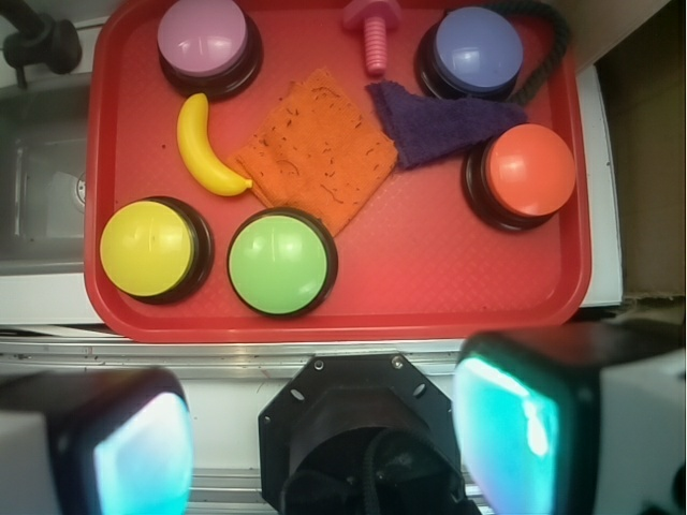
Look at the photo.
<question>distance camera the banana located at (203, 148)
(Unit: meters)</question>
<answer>0.269 m.</answer>
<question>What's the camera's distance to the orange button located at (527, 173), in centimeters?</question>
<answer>26.0 cm.</answer>
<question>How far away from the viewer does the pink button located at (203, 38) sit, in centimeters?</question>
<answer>26.0 cm.</answer>
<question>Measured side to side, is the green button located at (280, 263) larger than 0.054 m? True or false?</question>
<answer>True.</answer>
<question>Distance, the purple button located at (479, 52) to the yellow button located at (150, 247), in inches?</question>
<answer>11.5 in.</answer>
